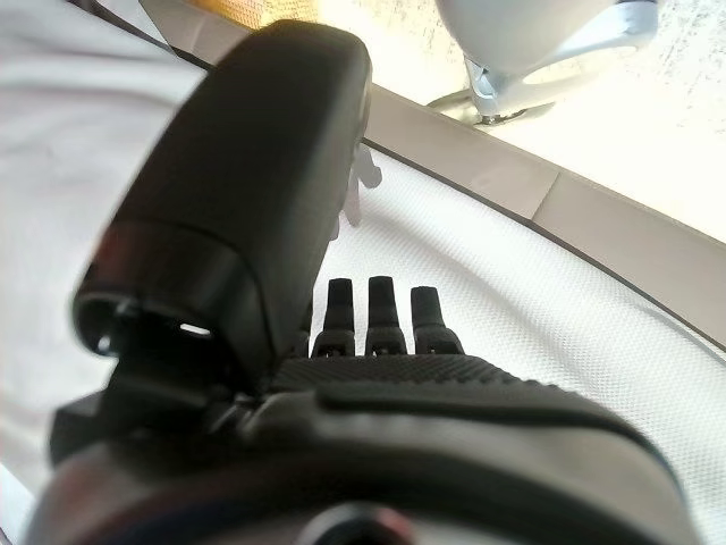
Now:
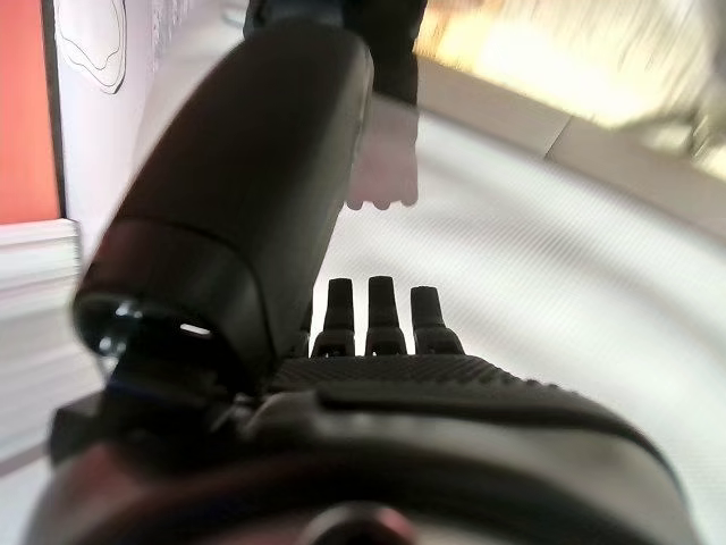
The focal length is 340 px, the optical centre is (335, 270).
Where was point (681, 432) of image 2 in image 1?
[478, 343]
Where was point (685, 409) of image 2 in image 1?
[483, 324]
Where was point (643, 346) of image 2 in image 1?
[453, 276]
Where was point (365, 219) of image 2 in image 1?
hidden
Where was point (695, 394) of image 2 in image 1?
[492, 311]
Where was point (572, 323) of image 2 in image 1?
[395, 263]
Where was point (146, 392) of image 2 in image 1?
on the gripper
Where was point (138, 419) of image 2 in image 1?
on the gripper
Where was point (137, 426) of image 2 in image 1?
on the gripper
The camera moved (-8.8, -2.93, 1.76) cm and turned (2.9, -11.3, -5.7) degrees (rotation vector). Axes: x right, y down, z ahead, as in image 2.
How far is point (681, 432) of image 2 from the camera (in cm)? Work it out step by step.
Match in image 1: (478, 343)
Lens distortion: small
Without the rotation = (478, 343) rotated by (-2.9, 11.3, 5.7) degrees = (558, 390)
Disparity in x = 558 - 681 = -123 px
Pixels from centre = 558 - 335 = 223 px
Depth = (focal length × move right - pixels from centre × move ahead) / disparity = (340 × (-8.8) - 223 × 1.76) / (-123) = (-2992 - 392.48) / (-123) = -3384.48 / (-123) = 27.5 cm
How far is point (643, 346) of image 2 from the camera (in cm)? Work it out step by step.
Match in image 1: (453, 276)
Lens distortion: small
Without the rotation = (453, 276) rotated by (-2.9, 11.3, 5.7) degrees = (533, 311)
Disparity in x = 533 - 643 = -110 px
Pixels from centre = 533 - 335 = 198 px
Depth = (focal length × move right - pixels from centre × move ahead) / disparity = (340 × (-8.8) - 198 × 1.76) / (-110) = (-2992 - 348.48) / (-110) = -3340.48 / (-110) = 30.4 cm
